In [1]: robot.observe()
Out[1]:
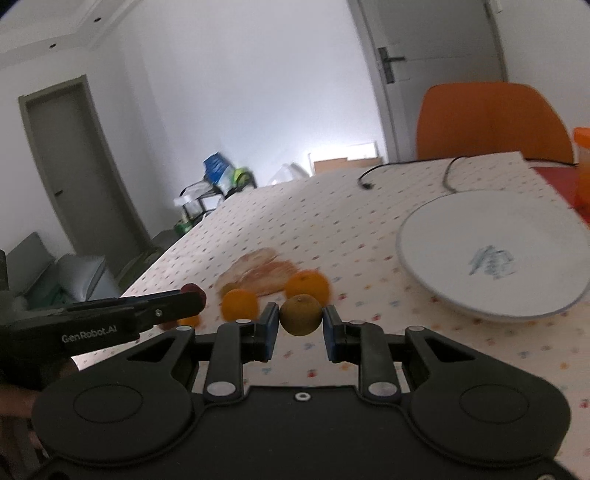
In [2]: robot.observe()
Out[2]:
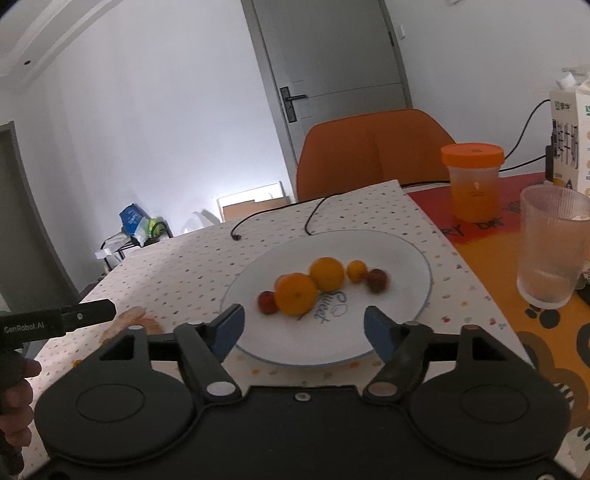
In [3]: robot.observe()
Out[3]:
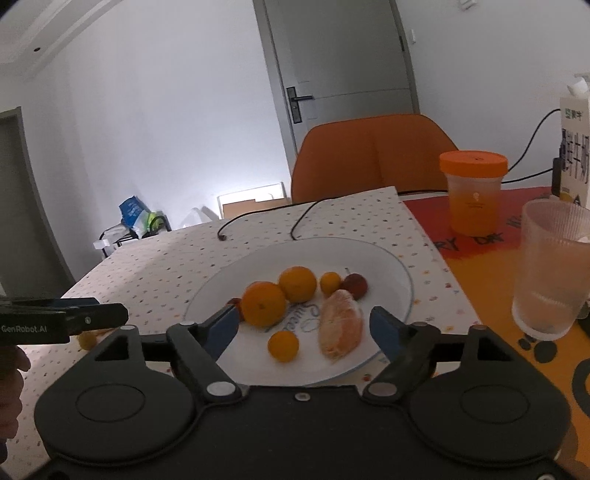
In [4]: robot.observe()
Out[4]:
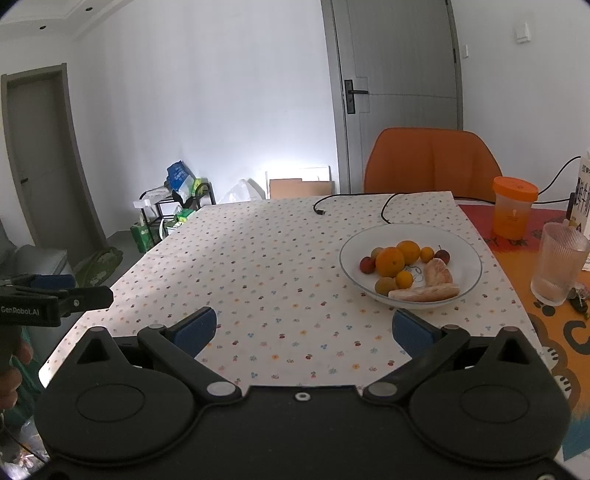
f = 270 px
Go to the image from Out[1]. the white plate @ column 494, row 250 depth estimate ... 9.5 inches.
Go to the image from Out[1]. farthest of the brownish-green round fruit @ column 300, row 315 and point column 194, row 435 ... The brownish-green round fruit @ column 300, row 315.
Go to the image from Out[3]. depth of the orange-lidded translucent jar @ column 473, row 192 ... 12.0 inches.
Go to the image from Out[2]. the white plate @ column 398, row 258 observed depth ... 11.1 inches.
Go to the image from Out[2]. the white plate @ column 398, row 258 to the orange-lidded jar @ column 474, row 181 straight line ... 7.1 inches.
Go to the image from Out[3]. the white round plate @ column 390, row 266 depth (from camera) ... 9.9 inches.
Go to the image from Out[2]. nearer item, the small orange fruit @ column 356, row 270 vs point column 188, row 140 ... The small orange fruit @ column 356, row 270.
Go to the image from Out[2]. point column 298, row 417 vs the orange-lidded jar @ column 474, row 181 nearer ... Point column 298, row 417.
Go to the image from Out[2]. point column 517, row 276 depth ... 8.9 inches.
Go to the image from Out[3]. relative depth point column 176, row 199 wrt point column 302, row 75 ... 16.1 inches.
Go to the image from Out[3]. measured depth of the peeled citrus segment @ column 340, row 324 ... 8.3 inches.
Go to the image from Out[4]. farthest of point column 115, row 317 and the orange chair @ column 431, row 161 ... The orange chair @ column 431, row 161.
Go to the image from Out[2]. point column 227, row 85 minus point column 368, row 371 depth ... 51.6 inches.
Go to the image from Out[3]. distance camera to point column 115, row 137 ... 65.5 inches.
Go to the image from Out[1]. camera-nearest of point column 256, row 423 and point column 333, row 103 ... Point column 256, row 423.
